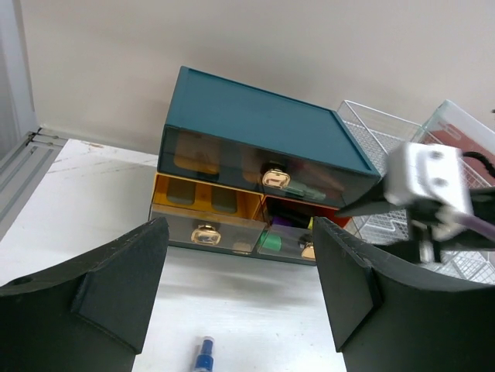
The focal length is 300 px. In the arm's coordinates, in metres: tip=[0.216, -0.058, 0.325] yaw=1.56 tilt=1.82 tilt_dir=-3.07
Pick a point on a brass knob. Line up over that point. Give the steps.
Brass knob: at (205, 234)
Spot straight below the gripper: below the picture
Gap right in the picture ≈ 0.005 m
Gap up in the picture ≈ 0.181 m
Picture right, in the arm's axes = (cos(yaw), sin(yaw)) = (cos(1.56), sin(1.56)) = (0.011, 1.000)
Picture up, in the arm's axes = (-sin(yaw), cos(yaw)) = (-1.000, 0.011)
Move = gap right × picture right + gap up × picture up = 0.005 × (0.011, 1.000) + 0.181 × (-1.000, 0.011) = (-0.181, 0.007) m
New position = tip + move = (0.216, -0.058) + (-0.181, 0.007) = (0.035, -0.051) m
Distance to move = √((-0.181)² + 0.007²) = 0.181 m
Lined up already (within 0.02 m)? 0.181 ≥ 0.02, so no
